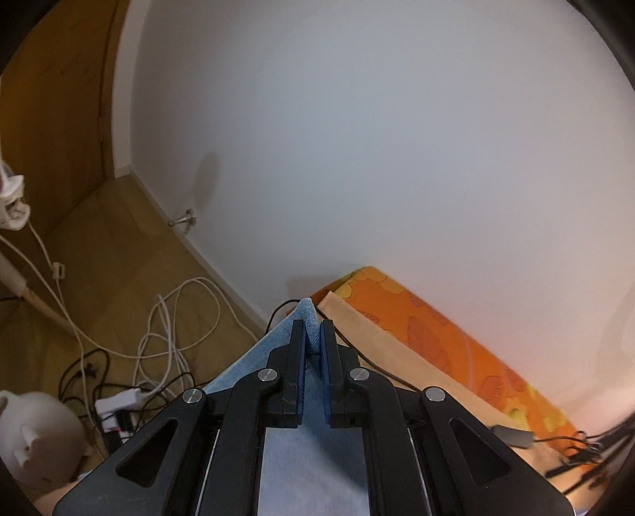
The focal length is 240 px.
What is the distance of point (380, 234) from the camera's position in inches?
12.13

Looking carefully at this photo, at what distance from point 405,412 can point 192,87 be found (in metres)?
0.62

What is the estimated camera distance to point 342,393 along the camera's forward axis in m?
0.07

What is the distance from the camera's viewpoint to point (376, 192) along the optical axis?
28.5cm

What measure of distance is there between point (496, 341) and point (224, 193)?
1.778 ft

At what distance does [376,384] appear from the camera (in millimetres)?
72

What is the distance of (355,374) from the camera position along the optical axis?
7.8 cm

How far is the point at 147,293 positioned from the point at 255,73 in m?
0.54

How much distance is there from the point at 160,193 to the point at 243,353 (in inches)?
23.92

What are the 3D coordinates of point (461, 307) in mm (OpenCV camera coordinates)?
(192, 58, 276)

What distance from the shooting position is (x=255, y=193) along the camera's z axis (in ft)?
1.35

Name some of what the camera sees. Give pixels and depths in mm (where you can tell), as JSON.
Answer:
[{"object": "orange patterned cover", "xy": [437, 330], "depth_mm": 237}, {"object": "white jug", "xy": [36, 433]}]

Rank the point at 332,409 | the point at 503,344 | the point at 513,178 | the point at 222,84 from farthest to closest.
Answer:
the point at 222,84, the point at 503,344, the point at 513,178, the point at 332,409

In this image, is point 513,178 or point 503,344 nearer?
point 513,178

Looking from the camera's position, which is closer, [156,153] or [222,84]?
[222,84]

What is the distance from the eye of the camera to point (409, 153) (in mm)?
237

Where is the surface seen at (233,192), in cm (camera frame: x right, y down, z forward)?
(-15.8, -13.9, 44.8)

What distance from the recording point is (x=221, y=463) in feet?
0.13
